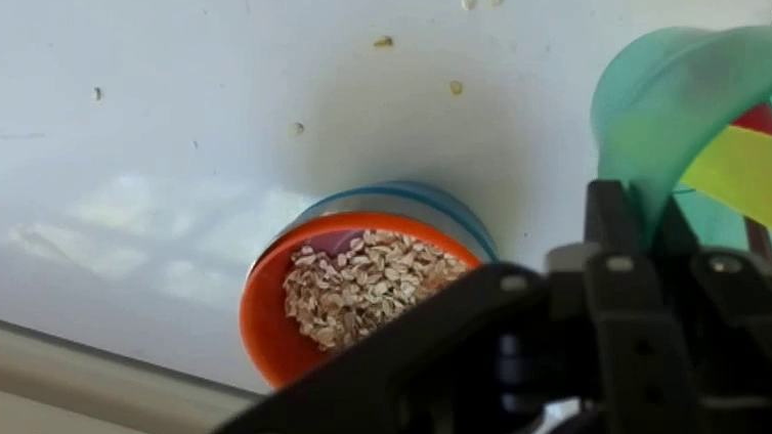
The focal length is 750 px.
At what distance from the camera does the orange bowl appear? About 351 mm
